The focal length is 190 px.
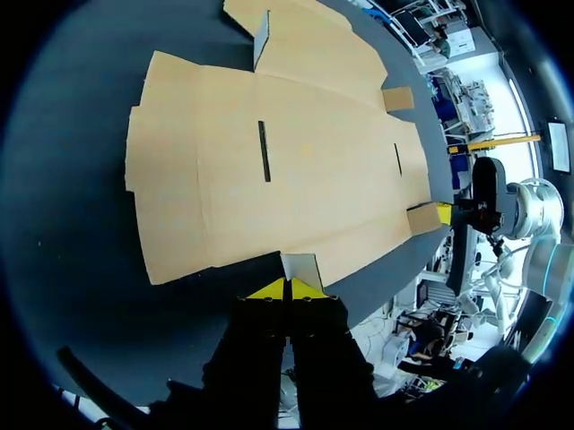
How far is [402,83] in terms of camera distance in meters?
0.278

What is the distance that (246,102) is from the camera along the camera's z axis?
4.51 inches

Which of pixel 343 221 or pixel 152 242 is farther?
pixel 343 221

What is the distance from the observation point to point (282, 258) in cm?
12.2

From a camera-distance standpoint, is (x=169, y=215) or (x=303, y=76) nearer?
(x=169, y=215)

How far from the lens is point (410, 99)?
18.6cm

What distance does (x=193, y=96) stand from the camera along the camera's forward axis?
0.095 metres

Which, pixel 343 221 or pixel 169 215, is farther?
pixel 343 221

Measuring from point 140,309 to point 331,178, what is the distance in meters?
0.169

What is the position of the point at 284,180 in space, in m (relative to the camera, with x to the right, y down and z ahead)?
(-0.003, -0.020, 0.129)

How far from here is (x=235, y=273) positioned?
0.364 ft

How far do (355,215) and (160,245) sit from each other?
0.154 m

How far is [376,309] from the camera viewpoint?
19.0 centimetres

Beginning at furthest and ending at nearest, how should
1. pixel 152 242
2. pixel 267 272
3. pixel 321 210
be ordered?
pixel 321 210 > pixel 267 272 > pixel 152 242

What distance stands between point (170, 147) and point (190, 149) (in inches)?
0.50

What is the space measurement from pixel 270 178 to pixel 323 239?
62mm

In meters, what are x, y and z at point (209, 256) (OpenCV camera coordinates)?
(-0.047, 0.028, 0.104)

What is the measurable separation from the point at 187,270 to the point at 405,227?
0.804ft

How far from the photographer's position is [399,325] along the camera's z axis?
1.681 m

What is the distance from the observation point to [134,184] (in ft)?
0.268

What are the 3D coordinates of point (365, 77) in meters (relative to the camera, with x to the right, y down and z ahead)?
(0.104, -0.179, 0.194)

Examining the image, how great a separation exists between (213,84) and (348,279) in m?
0.194

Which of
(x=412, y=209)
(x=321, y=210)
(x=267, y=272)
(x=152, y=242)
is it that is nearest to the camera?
(x=152, y=242)
